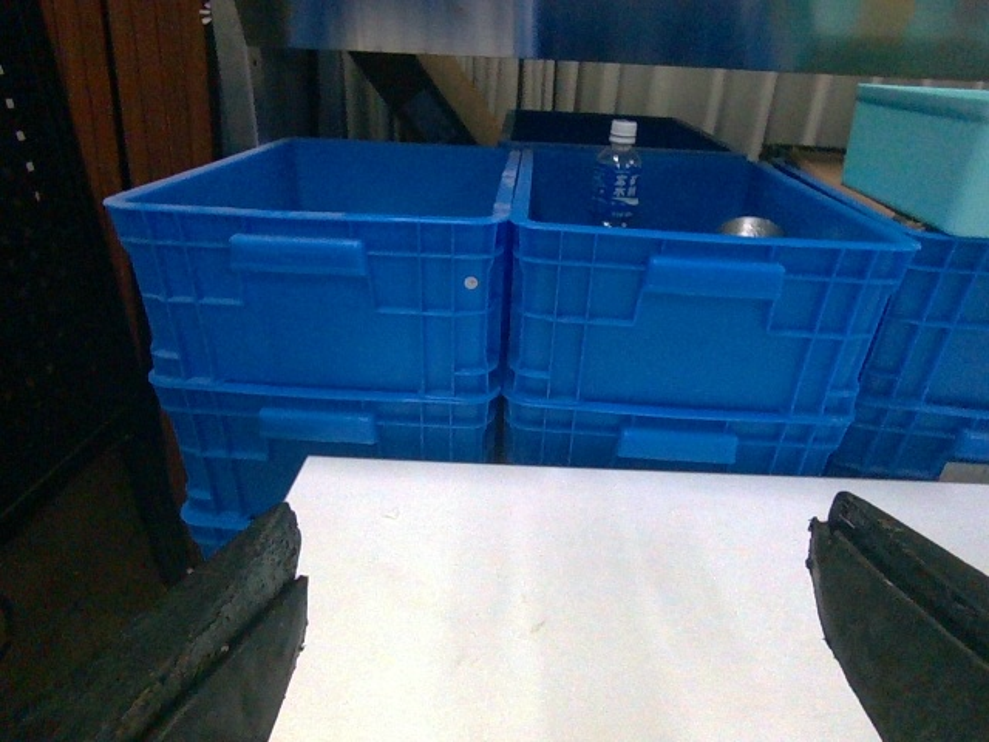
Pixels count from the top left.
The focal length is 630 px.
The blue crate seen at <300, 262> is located 42.5 cm from the end effector's fingertips.
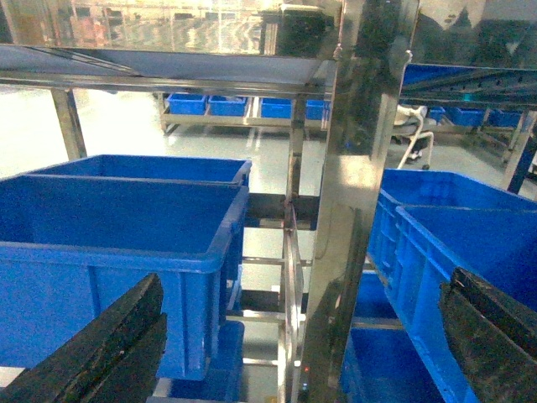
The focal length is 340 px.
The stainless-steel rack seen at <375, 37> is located 13.3 cm from the end effector's fingertips.
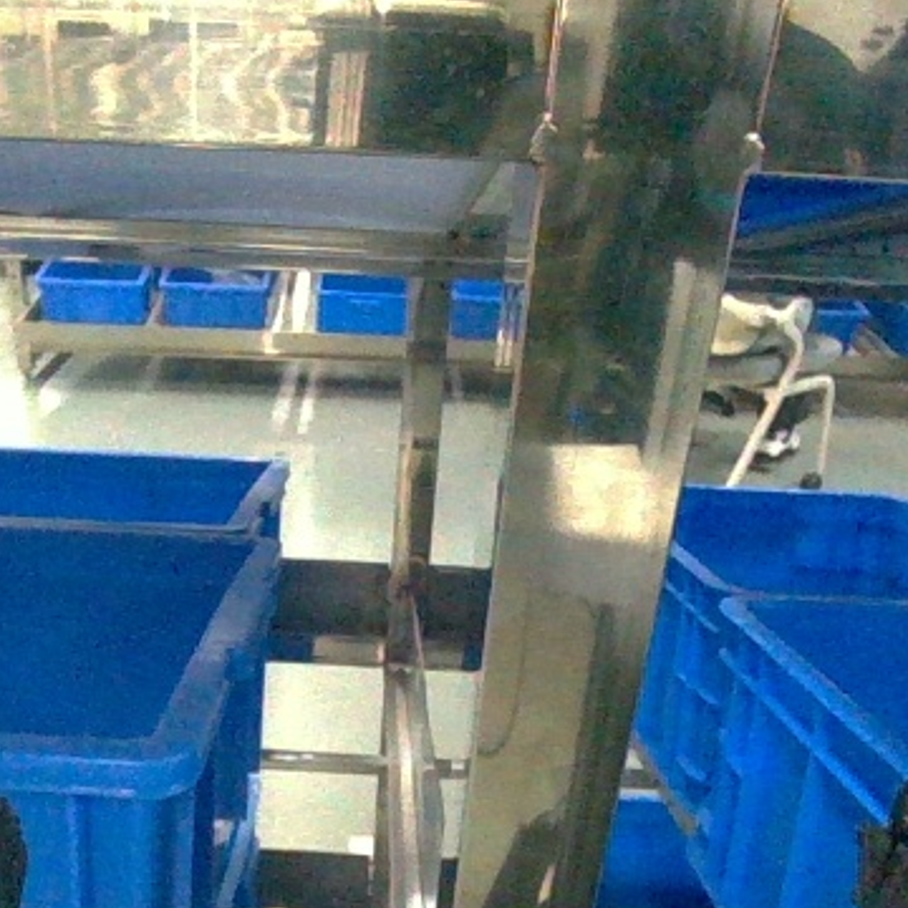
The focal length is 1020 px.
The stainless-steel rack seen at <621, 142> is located 12.9 cm from the end effector's fingertips.
